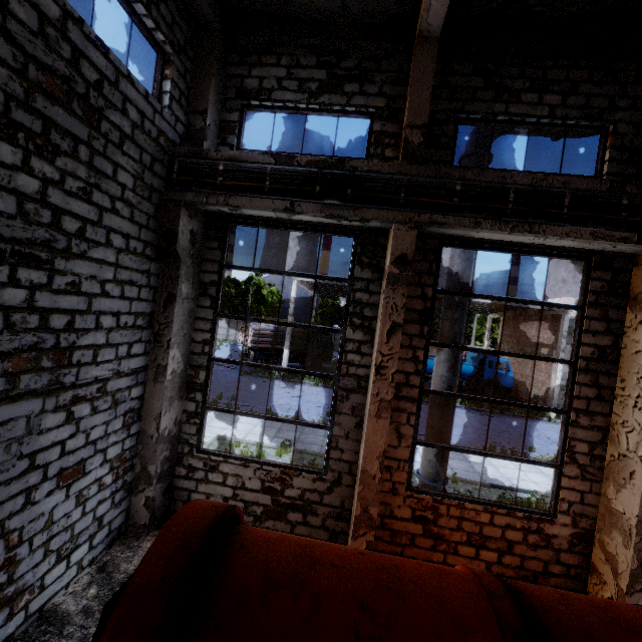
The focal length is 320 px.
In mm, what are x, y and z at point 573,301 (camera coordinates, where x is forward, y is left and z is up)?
(24281, -19084, 1480)

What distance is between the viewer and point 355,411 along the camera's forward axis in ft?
21.7

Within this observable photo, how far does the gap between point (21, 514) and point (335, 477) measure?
194 inches

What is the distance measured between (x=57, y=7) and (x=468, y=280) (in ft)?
25.8

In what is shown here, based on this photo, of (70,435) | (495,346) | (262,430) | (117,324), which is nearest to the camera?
(70,435)

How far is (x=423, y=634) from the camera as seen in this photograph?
2.75 meters

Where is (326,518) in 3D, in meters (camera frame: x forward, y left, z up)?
(6.68, -0.11, -4.10)

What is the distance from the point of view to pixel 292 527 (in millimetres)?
6758

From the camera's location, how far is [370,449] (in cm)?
580

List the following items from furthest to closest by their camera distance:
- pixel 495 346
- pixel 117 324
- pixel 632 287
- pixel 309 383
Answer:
1. pixel 495 346
2. pixel 309 383
3. pixel 632 287
4. pixel 117 324

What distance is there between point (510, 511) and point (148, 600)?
6.46m

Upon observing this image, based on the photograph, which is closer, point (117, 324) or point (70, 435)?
point (70, 435)

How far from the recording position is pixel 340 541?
665cm

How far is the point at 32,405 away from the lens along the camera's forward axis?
4.03 metres

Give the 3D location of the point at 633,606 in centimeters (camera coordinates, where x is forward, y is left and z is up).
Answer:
(338, -329, -301)

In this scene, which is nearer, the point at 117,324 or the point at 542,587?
the point at 542,587

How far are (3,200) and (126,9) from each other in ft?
12.5

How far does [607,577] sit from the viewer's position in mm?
5750

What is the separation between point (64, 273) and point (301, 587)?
15.2ft

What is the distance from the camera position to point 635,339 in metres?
5.82

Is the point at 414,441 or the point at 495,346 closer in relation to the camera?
the point at 414,441

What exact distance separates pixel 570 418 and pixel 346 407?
4319 mm

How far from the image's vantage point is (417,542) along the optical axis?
6.49 meters
